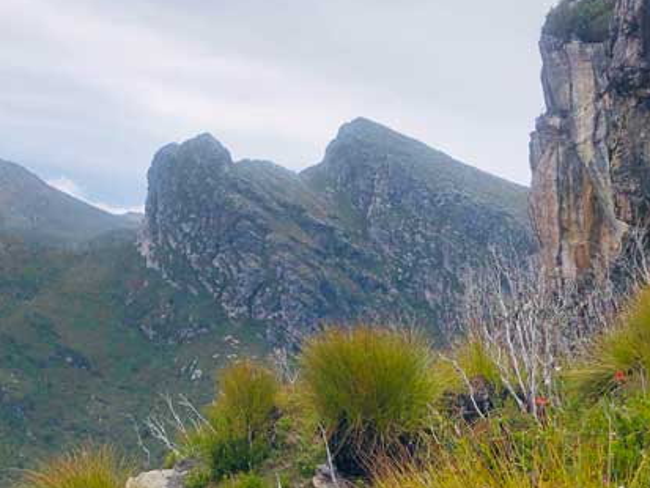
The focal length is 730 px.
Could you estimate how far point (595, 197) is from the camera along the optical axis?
173ft

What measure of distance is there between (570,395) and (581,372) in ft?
1.30

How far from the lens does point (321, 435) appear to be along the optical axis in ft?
20.3

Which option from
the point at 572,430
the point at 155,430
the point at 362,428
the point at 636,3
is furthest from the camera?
the point at 636,3

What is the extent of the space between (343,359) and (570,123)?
53.8 meters

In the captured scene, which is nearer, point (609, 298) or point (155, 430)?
point (155, 430)

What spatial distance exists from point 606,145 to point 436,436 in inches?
1978

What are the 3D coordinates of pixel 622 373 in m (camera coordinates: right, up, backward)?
(2.20, -0.97, -5.44)

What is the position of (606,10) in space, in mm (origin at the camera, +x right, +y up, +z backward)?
(20920, 17270, -56313)

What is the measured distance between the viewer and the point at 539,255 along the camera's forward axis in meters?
50.2

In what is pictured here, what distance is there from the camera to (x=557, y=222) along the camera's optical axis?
5599 centimetres

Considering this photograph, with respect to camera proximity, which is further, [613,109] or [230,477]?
[613,109]

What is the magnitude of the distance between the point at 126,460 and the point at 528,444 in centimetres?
446

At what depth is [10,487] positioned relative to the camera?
20.9 ft

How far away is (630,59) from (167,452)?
159ft

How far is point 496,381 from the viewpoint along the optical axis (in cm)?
638

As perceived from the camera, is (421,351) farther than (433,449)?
Yes

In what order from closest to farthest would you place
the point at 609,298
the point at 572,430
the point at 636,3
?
the point at 572,430 < the point at 609,298 < the point at 636,3

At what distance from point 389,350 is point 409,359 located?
7.8 inches

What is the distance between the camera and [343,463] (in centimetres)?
609

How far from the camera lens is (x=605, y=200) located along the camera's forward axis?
51267mm

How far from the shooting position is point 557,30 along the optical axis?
57.4 m

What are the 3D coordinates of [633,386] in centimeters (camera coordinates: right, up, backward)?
(222, -104, -530)
